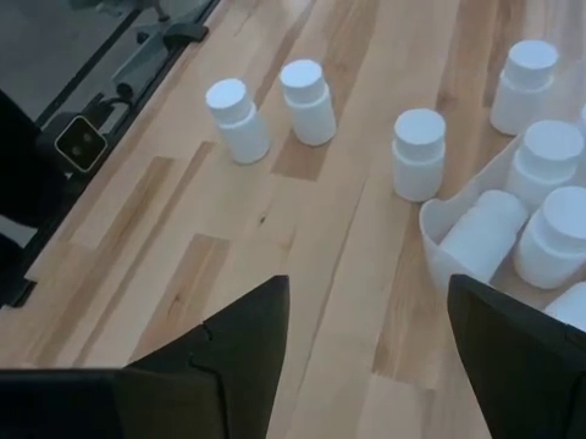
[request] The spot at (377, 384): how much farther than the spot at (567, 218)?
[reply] about 1.9 in
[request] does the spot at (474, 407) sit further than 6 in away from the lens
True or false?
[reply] true
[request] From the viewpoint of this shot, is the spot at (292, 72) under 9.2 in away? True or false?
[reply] false
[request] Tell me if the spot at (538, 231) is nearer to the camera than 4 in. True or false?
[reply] false
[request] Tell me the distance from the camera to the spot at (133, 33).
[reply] about 89.2 in
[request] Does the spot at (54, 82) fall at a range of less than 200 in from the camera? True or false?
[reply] true
